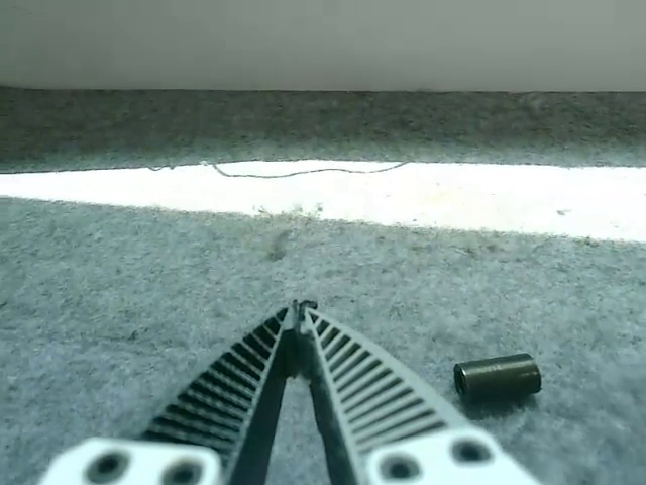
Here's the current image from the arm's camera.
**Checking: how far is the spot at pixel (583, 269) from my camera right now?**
26.6 centimeters

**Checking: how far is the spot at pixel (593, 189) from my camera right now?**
31.9 centimeters

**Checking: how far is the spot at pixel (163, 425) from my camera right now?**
8.5 centimeters

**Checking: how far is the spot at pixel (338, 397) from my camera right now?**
9.6 centimeters

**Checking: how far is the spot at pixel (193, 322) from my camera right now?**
25.2 centimeters

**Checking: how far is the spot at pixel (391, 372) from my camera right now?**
10.0 centimeters

